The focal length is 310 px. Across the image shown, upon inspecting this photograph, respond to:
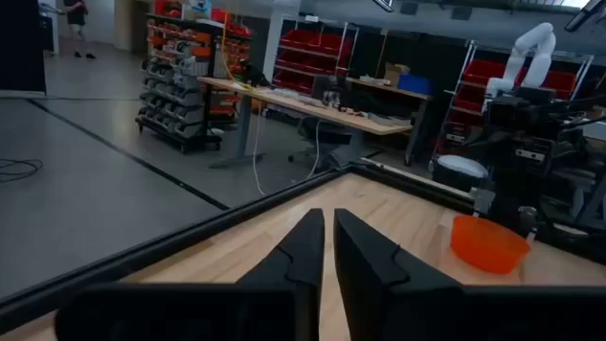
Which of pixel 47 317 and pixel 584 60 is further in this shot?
pixel 584 60

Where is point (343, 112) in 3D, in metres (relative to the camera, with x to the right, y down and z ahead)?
(0.339, -0.486, 2.607)

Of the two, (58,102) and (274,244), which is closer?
(274,244)

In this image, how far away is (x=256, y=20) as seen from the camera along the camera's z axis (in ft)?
16.48

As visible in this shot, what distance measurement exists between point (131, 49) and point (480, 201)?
601.3cm

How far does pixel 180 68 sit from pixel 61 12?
3085mm

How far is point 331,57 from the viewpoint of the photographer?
15.231 ft

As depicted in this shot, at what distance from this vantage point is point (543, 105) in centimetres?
54.0

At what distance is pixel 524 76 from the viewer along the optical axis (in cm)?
221.6

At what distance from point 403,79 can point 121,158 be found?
11.530ft

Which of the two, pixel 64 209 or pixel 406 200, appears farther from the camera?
pixel 64 209

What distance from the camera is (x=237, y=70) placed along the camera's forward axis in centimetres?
341.1

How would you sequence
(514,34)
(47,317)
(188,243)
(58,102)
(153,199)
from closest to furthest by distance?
(47,317) → (188,243) → (153,199) → (58,102) → (514,34)

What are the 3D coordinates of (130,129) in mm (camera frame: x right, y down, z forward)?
(-1819, -430, 3273)

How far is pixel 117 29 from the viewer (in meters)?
5.09

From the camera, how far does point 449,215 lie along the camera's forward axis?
68.3 cm

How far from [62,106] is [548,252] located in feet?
14.55

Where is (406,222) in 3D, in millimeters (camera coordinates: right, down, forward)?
(203, 102, 603)

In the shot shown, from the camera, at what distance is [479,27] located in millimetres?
4283

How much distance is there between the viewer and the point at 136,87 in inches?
178.74

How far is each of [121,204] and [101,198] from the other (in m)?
0.14

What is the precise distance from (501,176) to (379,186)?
266mm

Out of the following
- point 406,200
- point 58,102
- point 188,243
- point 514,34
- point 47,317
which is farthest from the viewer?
point 514,34
